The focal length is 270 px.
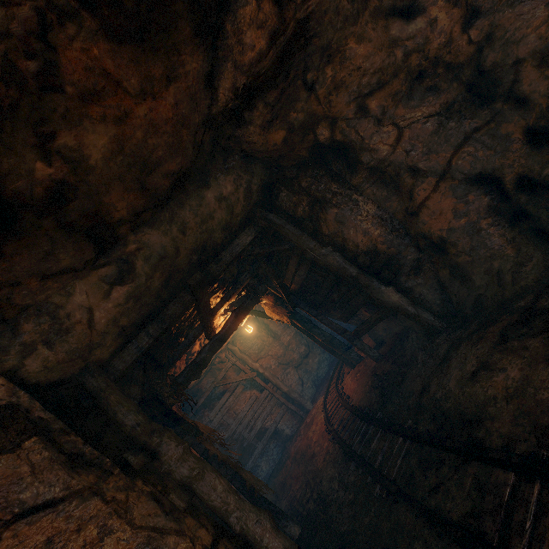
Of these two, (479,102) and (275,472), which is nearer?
(479,102)

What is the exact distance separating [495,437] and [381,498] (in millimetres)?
1998

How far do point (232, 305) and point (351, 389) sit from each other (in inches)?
175

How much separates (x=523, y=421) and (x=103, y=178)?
4.85 meters

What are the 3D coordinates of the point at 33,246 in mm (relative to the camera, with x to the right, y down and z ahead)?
(-2613, -303, 2980)

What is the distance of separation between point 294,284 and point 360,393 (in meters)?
3.20

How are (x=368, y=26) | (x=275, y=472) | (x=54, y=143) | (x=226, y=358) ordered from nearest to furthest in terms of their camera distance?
(x=54, y=143)
(x=368, y=26)
(x=275, y=472)
(x=226, y=358)

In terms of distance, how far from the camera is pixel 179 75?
10.4 feet

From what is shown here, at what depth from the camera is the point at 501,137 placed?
3.97 m

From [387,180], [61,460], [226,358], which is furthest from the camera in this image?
[226,358]

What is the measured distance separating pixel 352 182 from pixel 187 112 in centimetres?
342

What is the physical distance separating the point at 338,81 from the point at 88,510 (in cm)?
642

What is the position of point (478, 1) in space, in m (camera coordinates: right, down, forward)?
(2.92, -3.91, 3.93)

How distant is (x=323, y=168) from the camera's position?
18.4 feet

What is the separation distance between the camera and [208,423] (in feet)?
38.2

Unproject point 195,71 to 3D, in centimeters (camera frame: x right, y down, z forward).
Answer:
(-98, -250, 338)

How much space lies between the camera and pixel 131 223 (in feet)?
13.3

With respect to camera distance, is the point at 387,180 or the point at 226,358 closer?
the point at 387,180

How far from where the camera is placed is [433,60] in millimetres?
4324

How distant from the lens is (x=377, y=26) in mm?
4020

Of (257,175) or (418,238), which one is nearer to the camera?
(418,238)

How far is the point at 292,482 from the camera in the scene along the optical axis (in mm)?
8047

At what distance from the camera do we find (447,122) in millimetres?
4434
